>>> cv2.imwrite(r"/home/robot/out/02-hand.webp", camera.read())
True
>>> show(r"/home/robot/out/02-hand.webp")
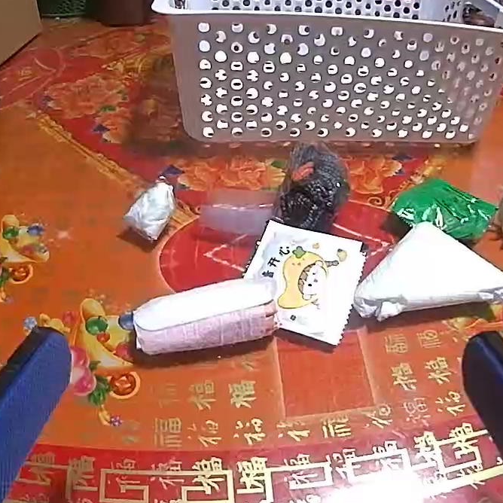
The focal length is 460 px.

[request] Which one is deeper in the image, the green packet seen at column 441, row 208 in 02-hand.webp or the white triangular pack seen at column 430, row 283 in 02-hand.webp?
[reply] The green packet
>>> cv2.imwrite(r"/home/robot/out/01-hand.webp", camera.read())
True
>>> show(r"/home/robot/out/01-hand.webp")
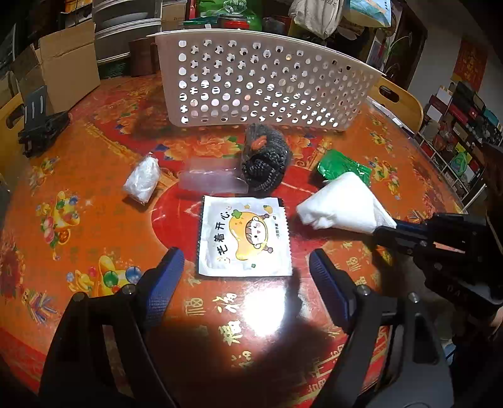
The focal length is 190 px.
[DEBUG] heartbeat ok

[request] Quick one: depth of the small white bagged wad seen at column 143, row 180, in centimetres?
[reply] Roughly 13.9 cm
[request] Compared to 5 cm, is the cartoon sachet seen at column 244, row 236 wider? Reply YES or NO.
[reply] YES
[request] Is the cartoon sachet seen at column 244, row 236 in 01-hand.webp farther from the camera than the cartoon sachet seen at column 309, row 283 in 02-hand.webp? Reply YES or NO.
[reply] NO
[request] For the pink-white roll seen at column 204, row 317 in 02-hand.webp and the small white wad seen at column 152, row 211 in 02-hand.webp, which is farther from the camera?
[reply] The small white wad
